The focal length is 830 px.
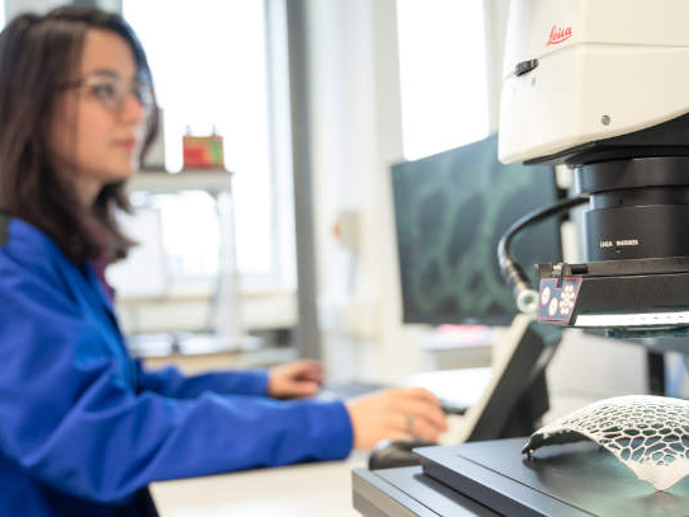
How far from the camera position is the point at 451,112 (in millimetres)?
2714

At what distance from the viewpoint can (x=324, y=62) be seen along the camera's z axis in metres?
3.16

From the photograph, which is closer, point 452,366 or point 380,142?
point 380,142

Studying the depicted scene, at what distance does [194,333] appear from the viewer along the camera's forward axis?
329 cm

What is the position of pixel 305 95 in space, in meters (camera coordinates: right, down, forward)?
(-0.16, -0.66, 3.36)

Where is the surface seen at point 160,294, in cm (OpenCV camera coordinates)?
(-58, 11, 268)

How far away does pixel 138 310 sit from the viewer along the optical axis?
3.14 metres

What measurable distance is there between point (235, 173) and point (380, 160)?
482 millimetres

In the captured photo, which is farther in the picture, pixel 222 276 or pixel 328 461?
pixel 222 276

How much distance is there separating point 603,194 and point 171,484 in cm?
66

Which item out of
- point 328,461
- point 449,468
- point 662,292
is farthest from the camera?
point 328,461

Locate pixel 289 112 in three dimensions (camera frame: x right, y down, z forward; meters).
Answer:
(-0.22, -0.59, 3.36)

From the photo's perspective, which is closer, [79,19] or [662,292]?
[662,292]

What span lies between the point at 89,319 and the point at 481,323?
572 mm

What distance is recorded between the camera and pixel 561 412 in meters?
1.14

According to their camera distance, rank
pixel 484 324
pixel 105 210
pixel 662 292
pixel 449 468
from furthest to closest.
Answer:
pixel 105 210
pixel 484 324
pixel 449 468
pixel 662 292

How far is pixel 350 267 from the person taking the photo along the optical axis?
2818mm

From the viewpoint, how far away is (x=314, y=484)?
927 mm

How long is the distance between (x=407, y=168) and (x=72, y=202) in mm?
589

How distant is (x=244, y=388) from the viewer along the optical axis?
4.51ft

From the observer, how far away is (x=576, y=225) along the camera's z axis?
124 cm

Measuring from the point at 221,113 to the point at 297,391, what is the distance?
2291 mm

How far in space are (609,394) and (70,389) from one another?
882 mm
